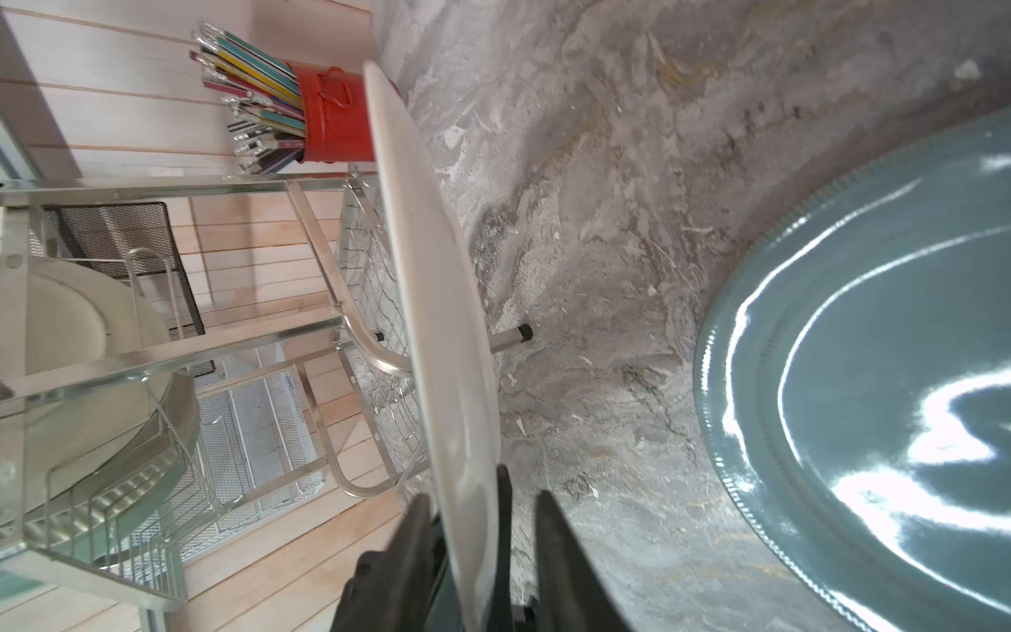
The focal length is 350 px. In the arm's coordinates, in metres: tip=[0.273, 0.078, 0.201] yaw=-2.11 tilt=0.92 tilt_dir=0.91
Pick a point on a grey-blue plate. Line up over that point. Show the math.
Grey-blue plate: pixel (854, 352)
Spot straight below the gripper: (722, 337)
Error right in the image ≈ 0.048 m
Error up in the image ≈ 0.008 m, after correcting for the viewing angle (in raw pixels, the point is below the landing spot)
Image right, in the arm's axes = (cos(yaw), sin(yaw)) = (cos(-2.11), sin(-2.11)) = (-0.513, -0.858)
Image up, in the arm's axes = (-sin(yaw), cos(yaw)) = (0.858, -0.513)
Move = error right × image right + error up × image up = 0.048 × (-0.513, -0.858) + 0.008 × (0.858, -0.513) = (-0.018, -0.045) m
Goal = tip + move = (0.273, 0.078) + (-0.018, -0.045) = (0.255, 0.033) m
Distance to move = √((-0.018)² + (-0.045)²) = 0.048 m
Lined up before the move (within 0.02 m)? 0.048 ≥ 0.02, so no
